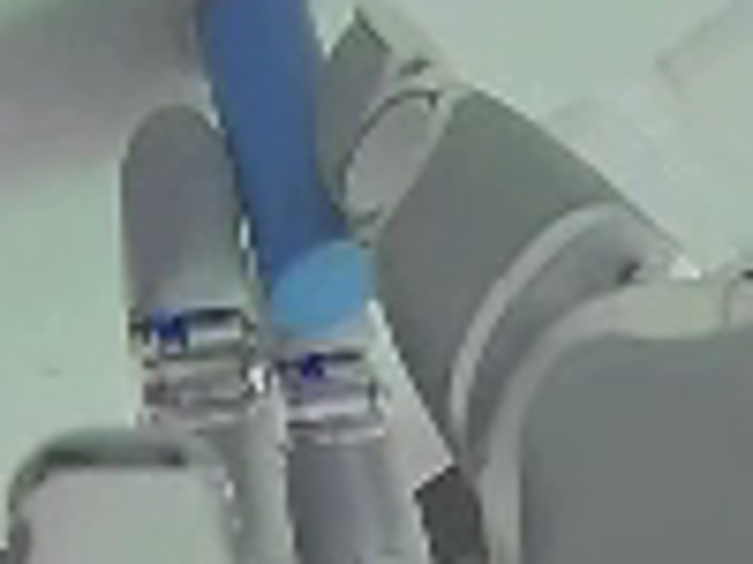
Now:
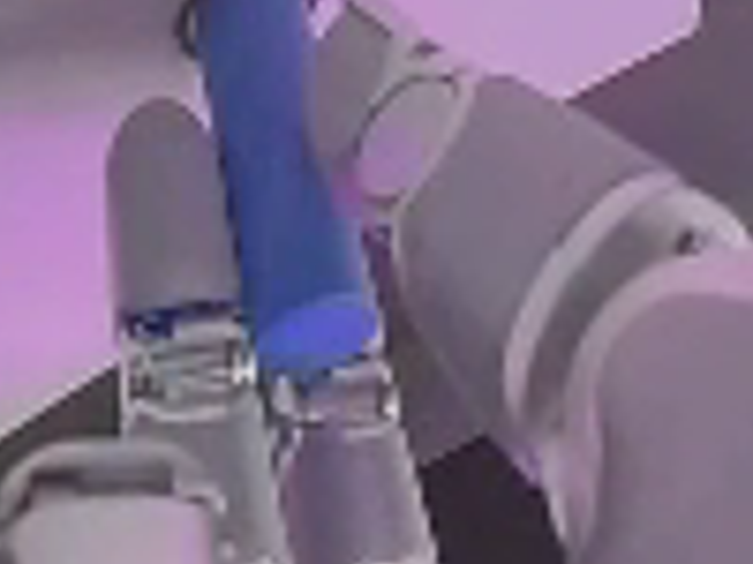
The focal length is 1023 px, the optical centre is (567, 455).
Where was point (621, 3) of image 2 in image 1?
out of view
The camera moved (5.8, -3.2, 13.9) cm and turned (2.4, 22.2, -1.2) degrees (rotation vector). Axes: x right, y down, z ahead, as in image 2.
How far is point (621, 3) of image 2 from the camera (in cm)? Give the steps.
In image 1: out of view, so can't triangulate
Estimated depth ≈ 20.9 cm
